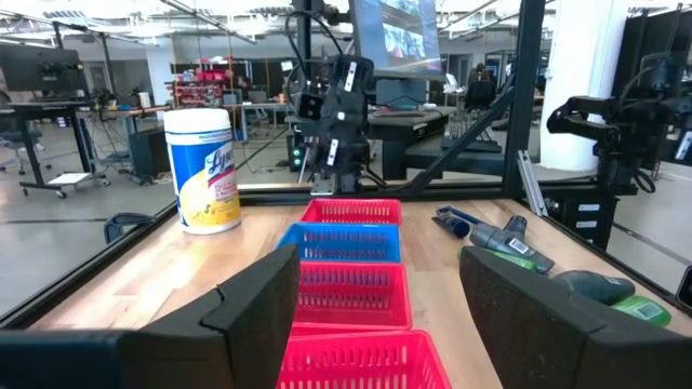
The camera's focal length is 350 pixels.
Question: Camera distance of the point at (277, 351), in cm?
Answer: I'd say 8.4 cm.

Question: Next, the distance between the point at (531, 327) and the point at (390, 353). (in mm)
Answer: Roughly 223 mm in a straight line.

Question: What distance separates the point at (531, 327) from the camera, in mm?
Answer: Roughly 72 mm.

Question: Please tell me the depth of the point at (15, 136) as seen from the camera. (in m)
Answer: Around 2.956 m.

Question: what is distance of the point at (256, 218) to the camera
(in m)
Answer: The camera is 0.639 m from the point at (256, 218).

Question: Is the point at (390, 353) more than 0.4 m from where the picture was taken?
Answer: No.

